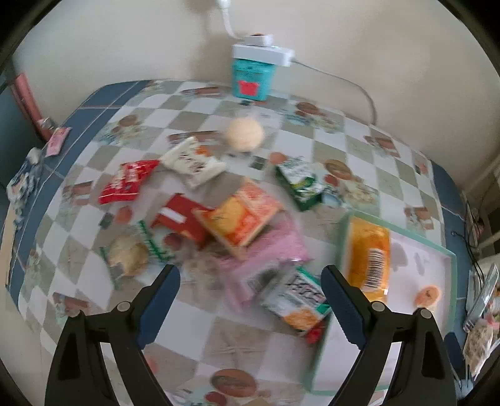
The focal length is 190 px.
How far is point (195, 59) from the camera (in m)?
0.348
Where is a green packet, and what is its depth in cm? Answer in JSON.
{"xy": [294, 295], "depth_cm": 16.1}
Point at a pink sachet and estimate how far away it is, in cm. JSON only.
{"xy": [243, 279], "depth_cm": 17.8}
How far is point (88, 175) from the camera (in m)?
0.255
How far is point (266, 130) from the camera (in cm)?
31.6
